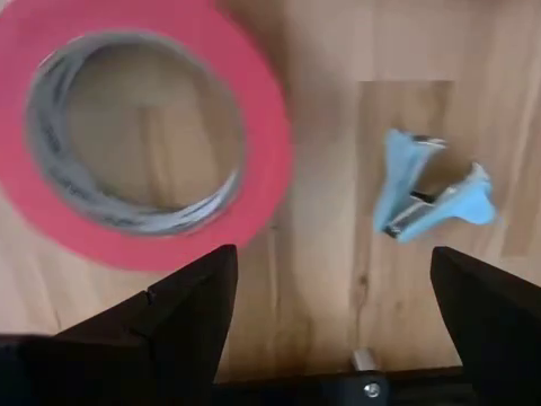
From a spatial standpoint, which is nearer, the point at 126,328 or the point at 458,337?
the point at 126,328

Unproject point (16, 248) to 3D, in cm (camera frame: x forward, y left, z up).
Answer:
(19.2, 12.6, -2.3)

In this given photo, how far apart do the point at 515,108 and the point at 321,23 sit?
0.341 ft

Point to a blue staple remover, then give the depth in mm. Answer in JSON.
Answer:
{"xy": [434, 200], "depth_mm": 168}

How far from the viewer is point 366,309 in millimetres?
213

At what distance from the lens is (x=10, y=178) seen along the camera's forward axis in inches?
5.96

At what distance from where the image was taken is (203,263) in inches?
3.68

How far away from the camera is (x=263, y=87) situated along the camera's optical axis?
13.9 cm

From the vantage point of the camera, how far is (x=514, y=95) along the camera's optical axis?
0.166m

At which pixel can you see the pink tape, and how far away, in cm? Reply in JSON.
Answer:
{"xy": [125, 129], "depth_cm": 17.0}

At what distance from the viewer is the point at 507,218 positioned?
0.627ft

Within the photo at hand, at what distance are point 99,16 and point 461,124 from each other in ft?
0.524

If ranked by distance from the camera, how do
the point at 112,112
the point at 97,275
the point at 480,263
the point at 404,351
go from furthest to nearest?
1. the point at 404,351
2. the point at 97,275
3. the point at 112,112
4. the point at 480,263

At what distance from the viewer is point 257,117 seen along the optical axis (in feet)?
0.471

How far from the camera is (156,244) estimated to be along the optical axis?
16.5 centimetres

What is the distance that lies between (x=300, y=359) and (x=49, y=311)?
0.145 m

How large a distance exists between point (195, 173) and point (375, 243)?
10.2 centimetres

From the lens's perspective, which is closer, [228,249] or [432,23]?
[228,249]

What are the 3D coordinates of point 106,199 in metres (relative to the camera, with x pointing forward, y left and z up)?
(0.175, 0.075, 0.002)
